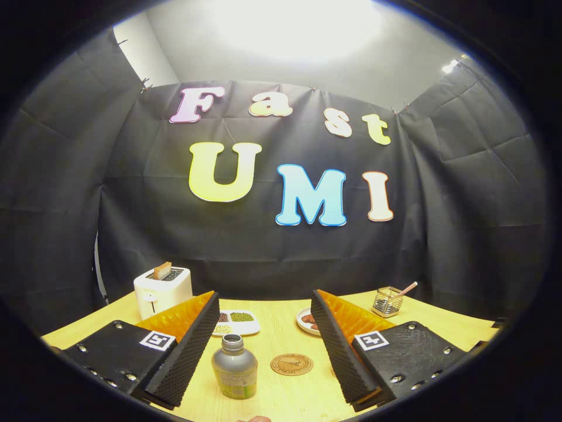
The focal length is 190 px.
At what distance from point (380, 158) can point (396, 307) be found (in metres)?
0.838

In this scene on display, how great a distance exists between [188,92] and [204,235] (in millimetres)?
879

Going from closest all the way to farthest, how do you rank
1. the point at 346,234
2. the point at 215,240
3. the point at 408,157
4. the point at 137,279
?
the point at 137,279
the point at 215,240
the point at 346,234
the point at 408,157

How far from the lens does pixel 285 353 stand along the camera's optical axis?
0.301 meters

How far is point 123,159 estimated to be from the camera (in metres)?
0.644

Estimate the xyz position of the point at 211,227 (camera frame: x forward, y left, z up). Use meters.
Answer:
(0.696, 0.266, -0.072)

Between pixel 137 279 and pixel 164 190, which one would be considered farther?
pixel 164 190

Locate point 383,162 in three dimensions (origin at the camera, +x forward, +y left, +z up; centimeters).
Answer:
(92.3, -56.8, 30.8)

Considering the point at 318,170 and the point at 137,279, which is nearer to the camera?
the point at 137,279

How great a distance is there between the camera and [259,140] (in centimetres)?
79.0

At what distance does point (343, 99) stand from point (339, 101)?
0.162 feet

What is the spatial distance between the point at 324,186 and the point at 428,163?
72.4 centimetres

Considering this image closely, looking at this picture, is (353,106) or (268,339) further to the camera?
(353,106)

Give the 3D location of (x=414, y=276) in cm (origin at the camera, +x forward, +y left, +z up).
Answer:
(84.4, -77.4, -41.7)

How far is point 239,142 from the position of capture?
2.531 ft

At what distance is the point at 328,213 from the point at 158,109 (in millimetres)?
1041

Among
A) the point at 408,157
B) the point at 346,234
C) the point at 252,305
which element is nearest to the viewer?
the point at 252,305

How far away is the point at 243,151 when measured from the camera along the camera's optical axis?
29.95 inches

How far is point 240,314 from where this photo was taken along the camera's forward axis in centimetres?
49.0

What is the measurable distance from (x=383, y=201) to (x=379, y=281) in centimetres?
46.3

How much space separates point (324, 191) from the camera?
81.0 cm

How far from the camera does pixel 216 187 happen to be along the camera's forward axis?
71.8cm

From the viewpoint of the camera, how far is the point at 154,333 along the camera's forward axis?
0.057 meters
